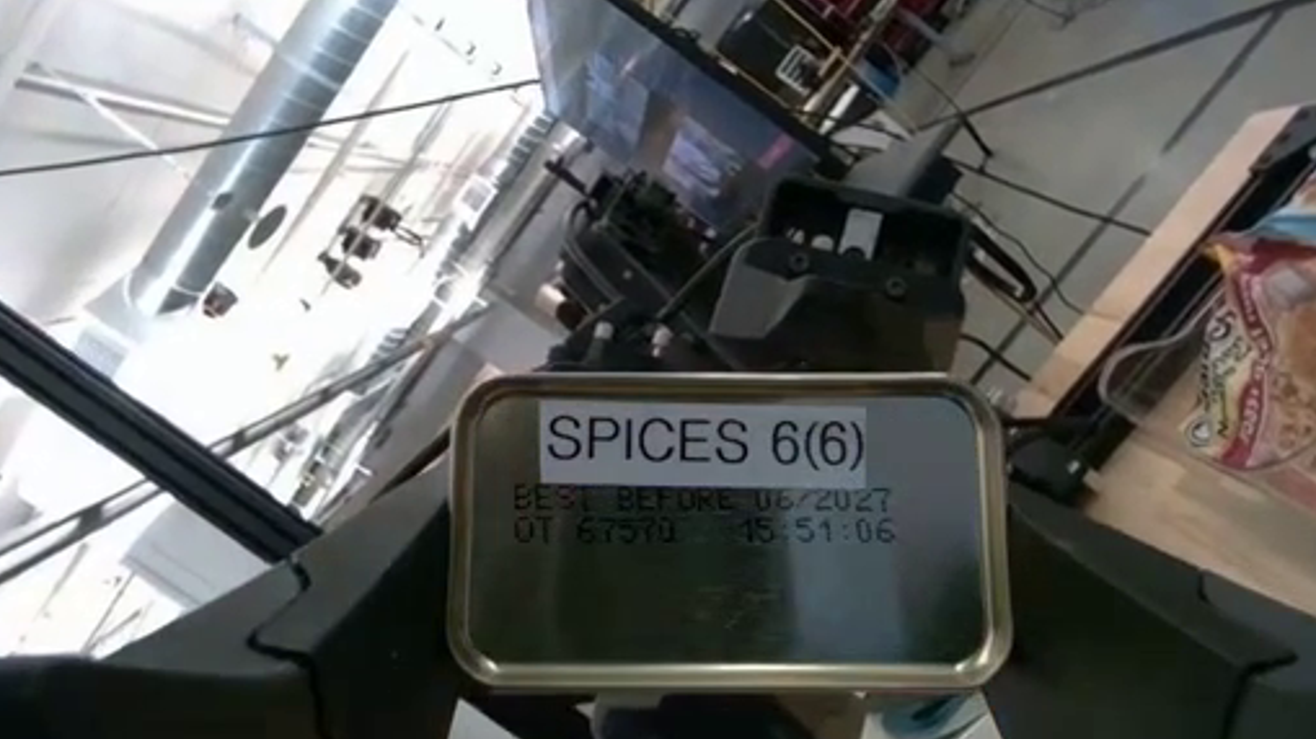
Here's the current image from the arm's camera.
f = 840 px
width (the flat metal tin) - 3.2cm
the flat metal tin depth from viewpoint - 8.7cm
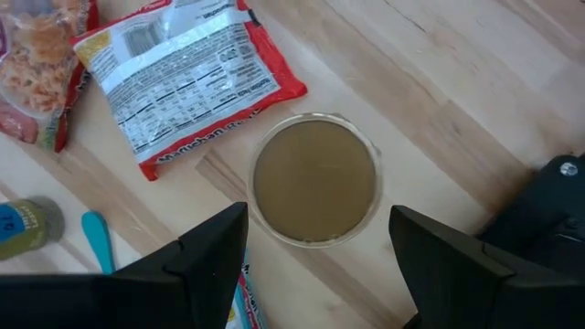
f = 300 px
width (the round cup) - 5.7cm
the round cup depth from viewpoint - 12.5cm
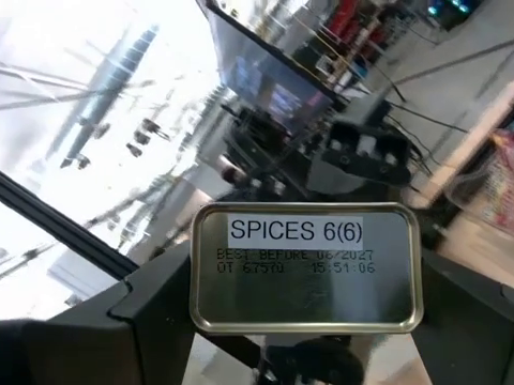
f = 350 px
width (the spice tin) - 3.2cm
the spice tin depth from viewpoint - 8.7cm
